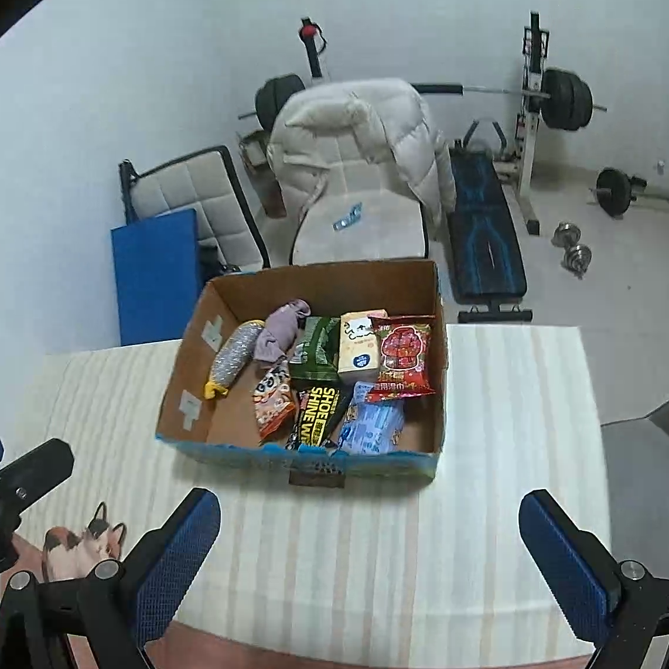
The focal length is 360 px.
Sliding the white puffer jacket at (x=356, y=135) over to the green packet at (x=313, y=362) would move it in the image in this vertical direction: down.
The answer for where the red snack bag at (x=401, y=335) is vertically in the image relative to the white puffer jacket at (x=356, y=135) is down.
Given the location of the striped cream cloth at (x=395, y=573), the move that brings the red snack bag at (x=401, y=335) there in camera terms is 0.8 centimetres to the left, 26.6 centimetres down and 4.8 centimetres back.
